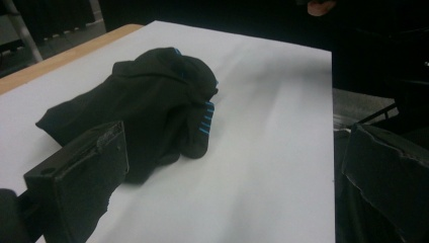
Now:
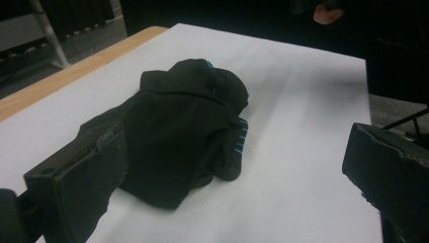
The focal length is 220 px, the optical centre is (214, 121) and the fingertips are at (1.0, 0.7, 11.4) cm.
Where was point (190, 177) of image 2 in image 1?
[155, 152]
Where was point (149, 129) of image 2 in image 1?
[114, 108]
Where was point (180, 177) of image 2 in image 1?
[145, 152]
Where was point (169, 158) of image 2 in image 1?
[133, 134]
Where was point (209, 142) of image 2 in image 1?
[172, 118]
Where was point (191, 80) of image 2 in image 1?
[157, 64]
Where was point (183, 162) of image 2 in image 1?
[147, 137]
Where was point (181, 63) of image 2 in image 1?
[150, 51]
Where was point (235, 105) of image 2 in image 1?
[203, 91]
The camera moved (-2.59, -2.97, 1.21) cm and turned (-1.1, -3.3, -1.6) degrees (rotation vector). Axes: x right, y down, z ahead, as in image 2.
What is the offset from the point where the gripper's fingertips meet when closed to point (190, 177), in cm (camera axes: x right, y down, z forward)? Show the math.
Match in image 1: (155, 152)
Lens distortion: small
Corrected for the turn = (155, 152) rotated by (1.1, 3.3, 1.6) degrees = (168, 146)
Disparity in y = 146 - 177 = -31 px
Pixels from centre = 146 - 121 = 25 px
Depth = (focal length * move down - pixels from centre * move ahead) / disparity = (220 * (-2.97) - 25 * 1.21) / (-31) = (-653.4 - 30.25) / (-31) = -683.65 / (-31) = 22.1 cm
Right of the camera = (x - centre x) * depth / focal length = (190 - 214) * 22.1 / 220 = -2.4 cm
Down from the camera = (y - centre y) * depth / focal length = (177 - 121) * 22.1 / 220 = 5.6 cm
From the fingertips = (right, down, depth) - fingertips = (-2.4, 5.6, 22.1) - (1.0, 0.7, 11.4) = (-3.4, 4.9, 10.7) cm
Is that point where the fingertips would close? no
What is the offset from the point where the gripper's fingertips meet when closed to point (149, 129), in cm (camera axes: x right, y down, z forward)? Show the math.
Match in image 1: (114, 108)
Lens distortion: small
Corrected for the turn = (114, 108) rotated by (1.1, 3.3, 1.6) degrees = (129, 102)
Disparity in y = 102 - 129 = -27 px
Pixels from centre = 102 - 121 = -19 px
Depth = (focal length * move down - pixels from centre * move ahead) / disparity = (220 * (-2.97) - (-19) * 1.21) / (-27) = (-653.4 - (-22.99)) / (-27) = -630.41 / (-27) = 23.3 cm
Right of the camera = (x - centre x) * depth / focal length = (149 - 214) * 23.3 / 220 = -6.9 cm
Down from the camera = (y - centre y) * depth / focal length = (129 - 121) * 23.3 / 220 = 0.8 cm
From the fingertips = (right, down, depth) - fingertips = (-6.9, 0.8, 23.3) - (1.0, 0.7, 11.4) = (-7.9, 0.1, 11.9) cm
Is that point where the fingertips would close? no
